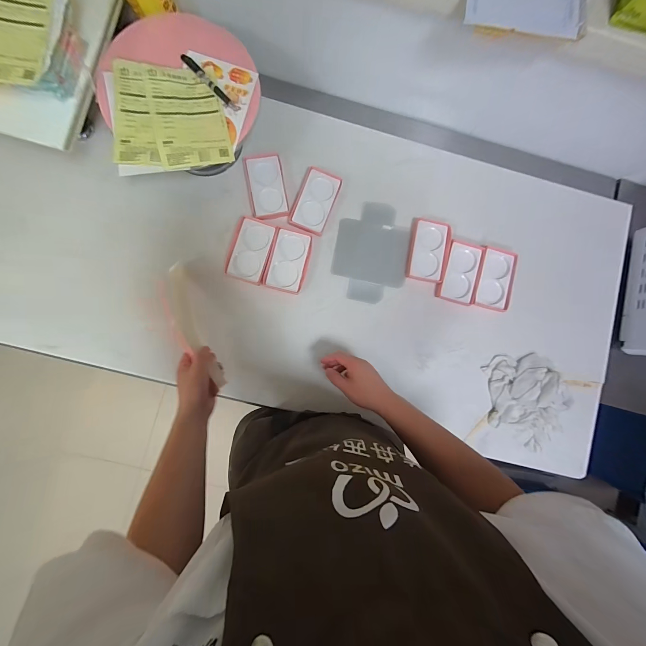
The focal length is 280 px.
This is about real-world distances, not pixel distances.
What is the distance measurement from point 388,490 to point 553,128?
1.12 m

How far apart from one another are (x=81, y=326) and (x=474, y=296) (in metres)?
0.90

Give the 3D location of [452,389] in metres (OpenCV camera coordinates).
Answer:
(0.305, 0.156, 0.666)

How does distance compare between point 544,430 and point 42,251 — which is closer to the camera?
point 42,251

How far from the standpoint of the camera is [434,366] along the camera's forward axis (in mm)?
668

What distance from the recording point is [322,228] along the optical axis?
668 millimetres

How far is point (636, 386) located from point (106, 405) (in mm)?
2499

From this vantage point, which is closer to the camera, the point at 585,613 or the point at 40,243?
the point at 585,613

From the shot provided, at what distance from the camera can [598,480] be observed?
138.4 cm

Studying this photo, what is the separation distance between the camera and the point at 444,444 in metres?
0.44

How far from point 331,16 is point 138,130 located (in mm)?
456

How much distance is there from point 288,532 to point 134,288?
63.0 centimetres

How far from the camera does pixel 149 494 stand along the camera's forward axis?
1.283 ft

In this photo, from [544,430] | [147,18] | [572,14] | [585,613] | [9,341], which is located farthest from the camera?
[544,430]

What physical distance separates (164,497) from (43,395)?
5.571 ft

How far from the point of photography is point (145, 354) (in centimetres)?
64.0

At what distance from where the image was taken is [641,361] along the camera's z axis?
981 millimetres

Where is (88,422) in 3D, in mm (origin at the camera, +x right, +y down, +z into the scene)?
(-1348, 573, 1629)

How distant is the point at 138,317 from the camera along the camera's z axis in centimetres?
64.8

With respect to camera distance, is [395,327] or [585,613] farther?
[395,327]

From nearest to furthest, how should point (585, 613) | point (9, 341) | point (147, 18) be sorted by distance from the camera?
point (585, 613), point (147, 18), point (9, 341)

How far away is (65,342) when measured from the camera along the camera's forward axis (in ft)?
2.02

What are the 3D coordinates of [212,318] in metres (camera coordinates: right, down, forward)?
(-0.259, -0.012, 0.661)
